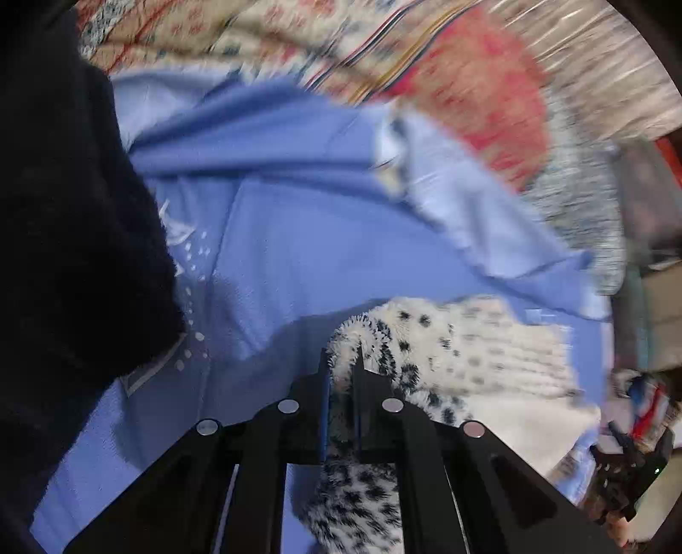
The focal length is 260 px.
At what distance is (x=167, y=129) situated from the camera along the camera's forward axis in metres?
0.14

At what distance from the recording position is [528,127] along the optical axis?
223 mm

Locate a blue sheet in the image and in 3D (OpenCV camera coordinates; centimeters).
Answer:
(298,238), at (-3.3, -3.8, 19.1)

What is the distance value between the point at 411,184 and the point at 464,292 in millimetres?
121

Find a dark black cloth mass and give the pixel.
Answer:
(64,255)

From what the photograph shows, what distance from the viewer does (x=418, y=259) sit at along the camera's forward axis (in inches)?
9.02

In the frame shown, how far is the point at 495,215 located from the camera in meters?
0.25

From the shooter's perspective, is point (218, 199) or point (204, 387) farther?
point (218, 199)

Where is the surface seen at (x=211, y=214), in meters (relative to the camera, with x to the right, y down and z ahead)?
(-0.098, -0.056, 0.172)

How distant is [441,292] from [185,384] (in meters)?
0.22

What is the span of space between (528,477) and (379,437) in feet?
0.15

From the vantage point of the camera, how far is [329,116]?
0.18 meters

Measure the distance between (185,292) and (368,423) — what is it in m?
0.14

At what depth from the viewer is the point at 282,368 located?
16.3 centimetres

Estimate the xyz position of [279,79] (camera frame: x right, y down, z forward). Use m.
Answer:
(-0.048, -0.162, 0.149)

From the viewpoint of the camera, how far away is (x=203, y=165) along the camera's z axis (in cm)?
16.3

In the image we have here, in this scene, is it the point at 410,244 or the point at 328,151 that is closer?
the point at 328,151

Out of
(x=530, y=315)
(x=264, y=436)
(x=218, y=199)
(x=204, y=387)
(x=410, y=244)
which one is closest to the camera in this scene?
(x=264, y=436)

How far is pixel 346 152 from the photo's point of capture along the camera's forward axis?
0.19 m
